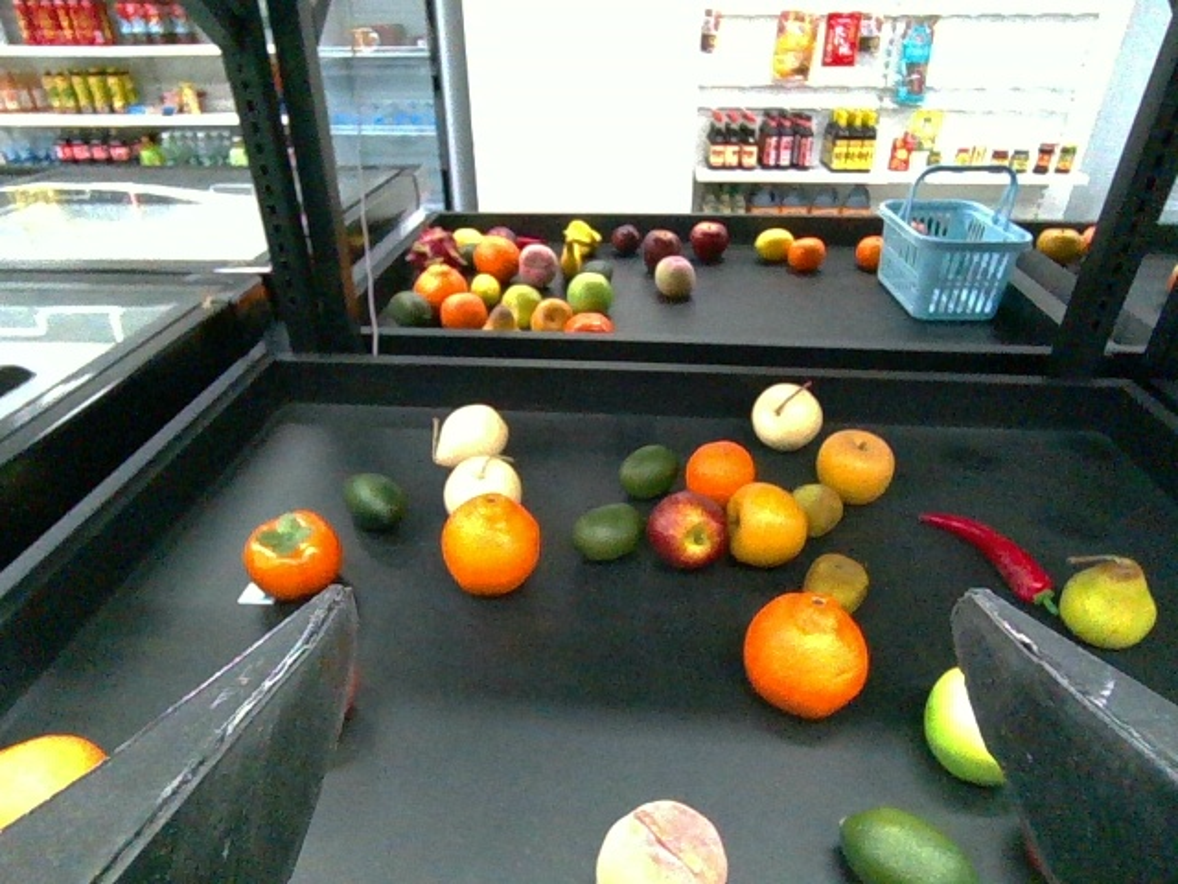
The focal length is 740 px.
1. width of the orange?
3.9 inches
2. closer to camera: the persimmon or the orange?
the orange
3. Q: distance between the persimmon at pixel x=293, y=555 and the orange at pixel x=803, y=652?
18.7 inches
4. Find the depth of the pear.
25.9 inches
